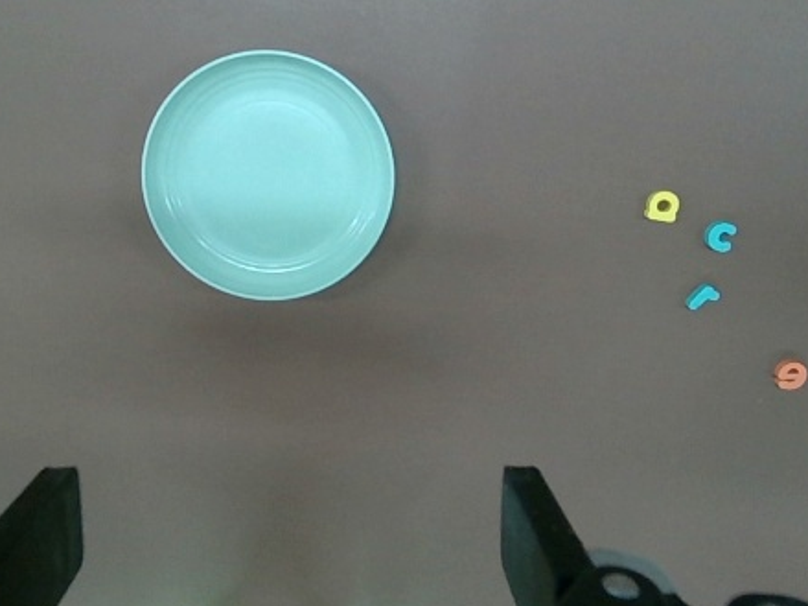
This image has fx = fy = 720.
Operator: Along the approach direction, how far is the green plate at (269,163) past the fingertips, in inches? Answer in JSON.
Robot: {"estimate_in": 16.6}
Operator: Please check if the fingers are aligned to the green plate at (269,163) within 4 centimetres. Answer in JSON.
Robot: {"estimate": false}
